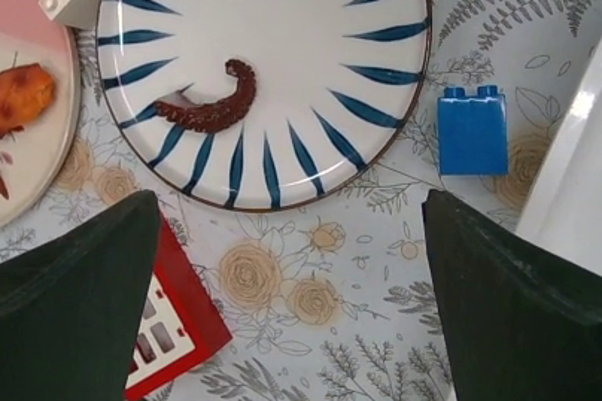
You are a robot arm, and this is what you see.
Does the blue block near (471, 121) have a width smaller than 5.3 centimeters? yes
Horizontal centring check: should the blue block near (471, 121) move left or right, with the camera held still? left
